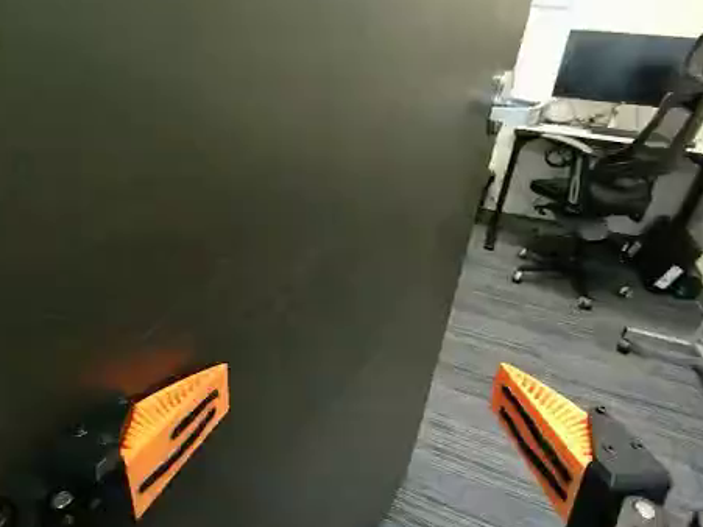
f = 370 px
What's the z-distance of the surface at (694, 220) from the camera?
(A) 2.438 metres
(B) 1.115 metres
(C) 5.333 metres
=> (A)
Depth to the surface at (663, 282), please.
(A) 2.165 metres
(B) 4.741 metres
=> (A)
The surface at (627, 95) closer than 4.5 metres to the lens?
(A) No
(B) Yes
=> (B)
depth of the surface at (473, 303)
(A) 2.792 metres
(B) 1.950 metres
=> (B)
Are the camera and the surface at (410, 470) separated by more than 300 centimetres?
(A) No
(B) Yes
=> (A)
